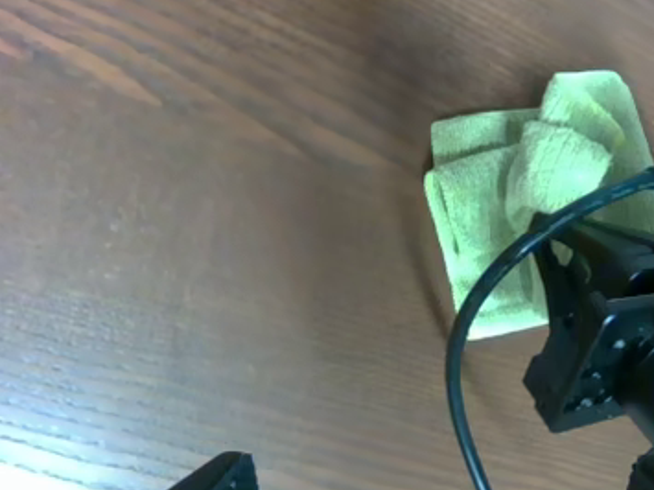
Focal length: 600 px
Give a pixel on the cloth, and its distance along the optical axis in mm. Return JSON.
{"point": [533, 172], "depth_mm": 289}
Need depth of the surface at column 616, row 262 from the camera. Answer in mm. Return JSON.
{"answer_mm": 210}
What depth does the camera see the surface at column 6, row 113 at? Answer in mm. Return JSON.
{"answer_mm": 304}
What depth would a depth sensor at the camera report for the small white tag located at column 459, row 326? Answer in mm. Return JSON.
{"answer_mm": null}
